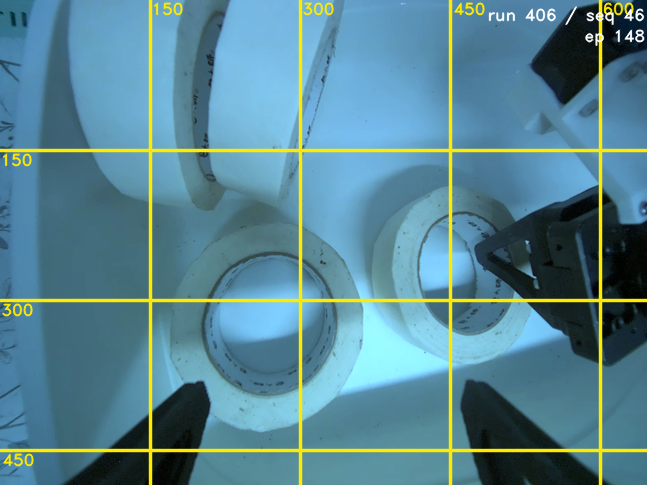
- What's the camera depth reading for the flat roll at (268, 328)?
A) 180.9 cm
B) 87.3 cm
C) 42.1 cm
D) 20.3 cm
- D
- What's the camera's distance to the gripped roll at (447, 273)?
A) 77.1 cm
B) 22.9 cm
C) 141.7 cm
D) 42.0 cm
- B
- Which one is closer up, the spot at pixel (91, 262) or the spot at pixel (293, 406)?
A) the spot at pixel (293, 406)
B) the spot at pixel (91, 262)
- B
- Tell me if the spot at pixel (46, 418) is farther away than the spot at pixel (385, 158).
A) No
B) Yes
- A
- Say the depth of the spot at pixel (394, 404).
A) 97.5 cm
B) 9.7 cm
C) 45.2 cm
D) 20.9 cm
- D
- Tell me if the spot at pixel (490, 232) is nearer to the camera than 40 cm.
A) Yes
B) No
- A
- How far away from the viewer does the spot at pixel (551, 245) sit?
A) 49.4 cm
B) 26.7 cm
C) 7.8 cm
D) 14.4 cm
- D
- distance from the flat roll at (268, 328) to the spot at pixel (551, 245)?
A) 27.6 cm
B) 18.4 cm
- B
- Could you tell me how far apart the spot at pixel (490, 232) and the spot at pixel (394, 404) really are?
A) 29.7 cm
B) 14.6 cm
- B
